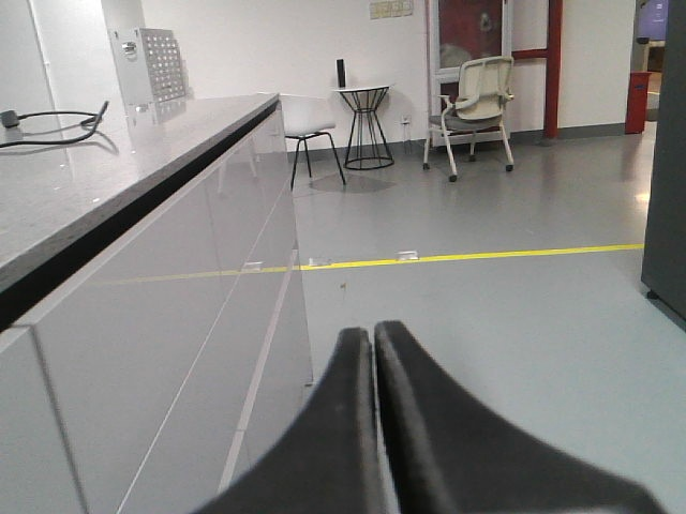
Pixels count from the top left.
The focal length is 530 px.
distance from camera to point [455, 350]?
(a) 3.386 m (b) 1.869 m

b

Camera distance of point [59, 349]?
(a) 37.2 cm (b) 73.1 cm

a

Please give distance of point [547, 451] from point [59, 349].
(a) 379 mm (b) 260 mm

a

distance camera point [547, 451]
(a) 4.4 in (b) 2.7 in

b

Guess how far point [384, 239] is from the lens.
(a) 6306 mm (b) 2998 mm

b

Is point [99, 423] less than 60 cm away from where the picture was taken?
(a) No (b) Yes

b

